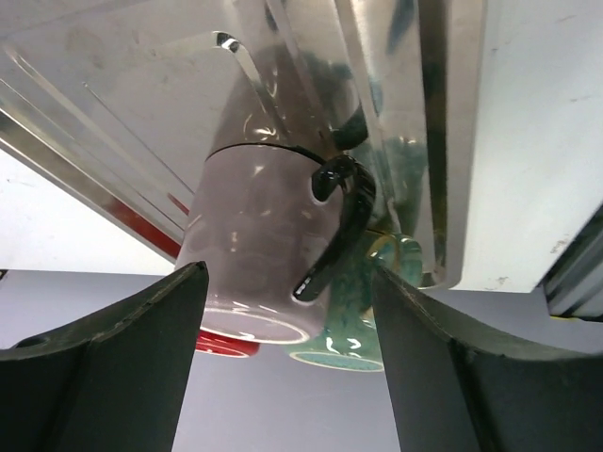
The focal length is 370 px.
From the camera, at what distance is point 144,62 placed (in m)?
0.16

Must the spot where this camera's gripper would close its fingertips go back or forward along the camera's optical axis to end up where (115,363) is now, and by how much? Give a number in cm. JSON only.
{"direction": "back", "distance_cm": 7.0}

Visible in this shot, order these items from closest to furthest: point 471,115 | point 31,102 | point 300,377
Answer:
point 471,115, point 31,102, point 300,377

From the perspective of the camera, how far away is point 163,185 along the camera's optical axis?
250mm

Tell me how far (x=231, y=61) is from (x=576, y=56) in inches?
5.04

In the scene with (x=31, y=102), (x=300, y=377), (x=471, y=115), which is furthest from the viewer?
(x=300, y=377)

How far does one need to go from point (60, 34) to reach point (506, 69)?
0.18 meters

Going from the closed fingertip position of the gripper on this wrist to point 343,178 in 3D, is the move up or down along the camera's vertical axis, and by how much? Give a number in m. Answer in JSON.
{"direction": "up", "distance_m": 0.042}

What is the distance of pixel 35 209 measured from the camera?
0.32 metres

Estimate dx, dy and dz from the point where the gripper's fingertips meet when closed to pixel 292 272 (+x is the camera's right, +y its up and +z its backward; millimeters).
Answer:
(2, -2, -20)

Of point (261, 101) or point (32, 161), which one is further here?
point (32, 161)

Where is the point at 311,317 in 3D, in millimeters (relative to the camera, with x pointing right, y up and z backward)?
(6, -42, -177)

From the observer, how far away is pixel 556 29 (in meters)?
0.12

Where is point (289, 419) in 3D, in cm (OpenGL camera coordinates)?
(-1.0, -19.2, -37.3)

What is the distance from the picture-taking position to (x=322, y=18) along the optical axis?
13.0 cm

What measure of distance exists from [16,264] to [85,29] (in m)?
0.46

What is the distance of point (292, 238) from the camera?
0.575 ft

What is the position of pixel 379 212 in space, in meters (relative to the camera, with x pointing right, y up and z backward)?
(0.051, 0.012, -0.239)

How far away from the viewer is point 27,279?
56.0cm

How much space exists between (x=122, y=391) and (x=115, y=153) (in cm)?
17.9

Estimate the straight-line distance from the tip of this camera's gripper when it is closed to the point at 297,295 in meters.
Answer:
0.02

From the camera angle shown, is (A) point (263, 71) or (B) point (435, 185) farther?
(B) point (435, 185)

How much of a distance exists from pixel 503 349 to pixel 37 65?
0.697 ft

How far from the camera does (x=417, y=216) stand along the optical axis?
23.6 cm

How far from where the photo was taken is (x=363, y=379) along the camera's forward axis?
14.67 inches

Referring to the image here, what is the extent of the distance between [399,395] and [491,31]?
0.404ft

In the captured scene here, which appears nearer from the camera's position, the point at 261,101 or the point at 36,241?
the point at 261,101
